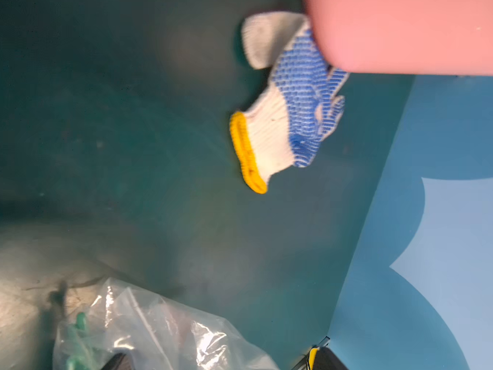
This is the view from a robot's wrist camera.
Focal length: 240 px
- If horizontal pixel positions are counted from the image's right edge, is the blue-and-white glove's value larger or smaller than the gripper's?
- smaller
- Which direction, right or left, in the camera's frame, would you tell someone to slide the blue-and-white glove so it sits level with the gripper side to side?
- left
